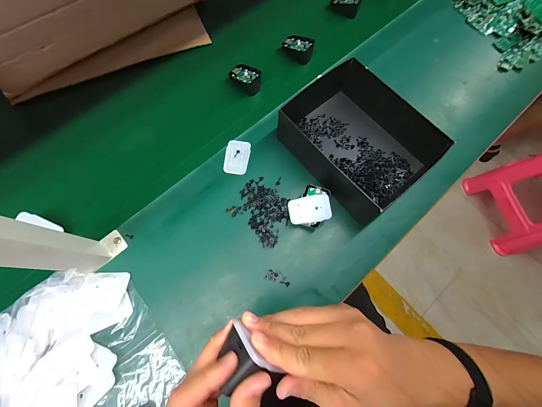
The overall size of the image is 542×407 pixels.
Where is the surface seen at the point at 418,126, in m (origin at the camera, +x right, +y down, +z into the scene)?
(0.258, -0.135, 0.452)

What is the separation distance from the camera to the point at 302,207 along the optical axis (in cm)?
43.3

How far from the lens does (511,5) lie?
0.627m

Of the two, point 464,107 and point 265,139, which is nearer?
point 265,139

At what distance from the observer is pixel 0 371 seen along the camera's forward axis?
0.352 meters

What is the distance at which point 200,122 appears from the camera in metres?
0.538

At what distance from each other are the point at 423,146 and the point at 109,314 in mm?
596

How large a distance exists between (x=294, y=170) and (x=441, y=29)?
51.5 cm

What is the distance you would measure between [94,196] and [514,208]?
5.218 feet

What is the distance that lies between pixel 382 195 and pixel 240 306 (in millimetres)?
311

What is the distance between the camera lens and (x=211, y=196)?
18.32 inches

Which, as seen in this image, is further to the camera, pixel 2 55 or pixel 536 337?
pixel 536 337

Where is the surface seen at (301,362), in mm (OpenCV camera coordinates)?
(23, 119, 193)

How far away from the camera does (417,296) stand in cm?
114.2

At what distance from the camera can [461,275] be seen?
3.893ft

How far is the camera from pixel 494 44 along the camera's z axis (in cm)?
61.6

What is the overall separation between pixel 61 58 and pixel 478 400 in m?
0.874

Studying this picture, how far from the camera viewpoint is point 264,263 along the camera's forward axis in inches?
17.11

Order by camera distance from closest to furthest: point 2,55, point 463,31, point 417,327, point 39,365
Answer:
point 39,365 → point 2,55 → point 463,31 → point 417,327

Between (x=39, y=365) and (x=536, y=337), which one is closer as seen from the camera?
(x=39, y=365)

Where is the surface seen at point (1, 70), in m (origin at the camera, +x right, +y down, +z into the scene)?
(-0.539, -0.266, 0.515)

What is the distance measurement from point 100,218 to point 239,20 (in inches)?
21.25

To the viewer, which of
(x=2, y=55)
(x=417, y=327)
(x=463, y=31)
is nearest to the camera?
(x=2, y=55)
